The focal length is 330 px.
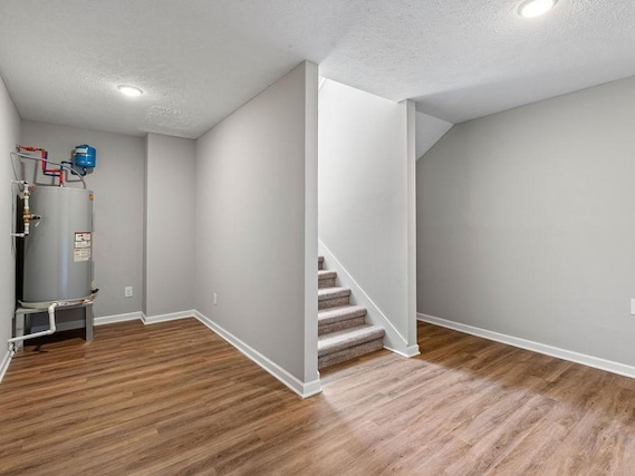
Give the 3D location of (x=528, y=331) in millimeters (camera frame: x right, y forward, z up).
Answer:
(2011, 3050, -892)

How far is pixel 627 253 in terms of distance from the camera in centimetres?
244

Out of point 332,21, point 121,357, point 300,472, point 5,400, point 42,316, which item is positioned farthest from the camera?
point 42,316

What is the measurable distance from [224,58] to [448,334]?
3295 mm

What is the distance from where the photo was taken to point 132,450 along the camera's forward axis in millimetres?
1738

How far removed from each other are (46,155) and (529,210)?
487cm

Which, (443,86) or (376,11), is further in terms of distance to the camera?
(443,86)

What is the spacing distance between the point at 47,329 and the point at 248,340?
2306 mm

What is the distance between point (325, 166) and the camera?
403 cm

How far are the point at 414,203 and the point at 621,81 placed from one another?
1806mm

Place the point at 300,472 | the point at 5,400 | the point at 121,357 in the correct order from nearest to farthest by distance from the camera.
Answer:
the point at 300,472, the point at 5,400, the point at 121,357

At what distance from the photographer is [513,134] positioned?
10.3 feet

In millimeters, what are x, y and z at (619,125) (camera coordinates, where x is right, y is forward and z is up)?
(2369, 2478, 881)

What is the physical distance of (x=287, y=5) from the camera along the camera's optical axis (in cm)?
171

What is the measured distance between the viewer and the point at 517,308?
10.3 ft

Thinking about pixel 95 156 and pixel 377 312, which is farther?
pixel 95 156

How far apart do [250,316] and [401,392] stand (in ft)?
4.68

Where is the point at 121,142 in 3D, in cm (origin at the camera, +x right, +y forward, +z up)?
(-236, 409, 116)

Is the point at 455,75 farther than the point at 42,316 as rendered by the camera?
No

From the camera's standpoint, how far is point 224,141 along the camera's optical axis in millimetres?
3496

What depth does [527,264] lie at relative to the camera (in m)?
3.06

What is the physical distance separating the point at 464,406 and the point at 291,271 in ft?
4.73

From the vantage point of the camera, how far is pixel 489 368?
8.66ft
